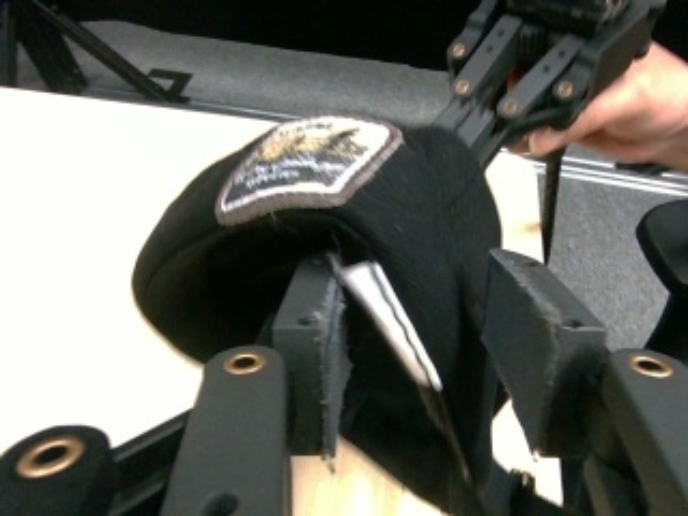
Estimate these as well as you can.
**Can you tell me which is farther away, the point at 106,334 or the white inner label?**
The point at 106,334

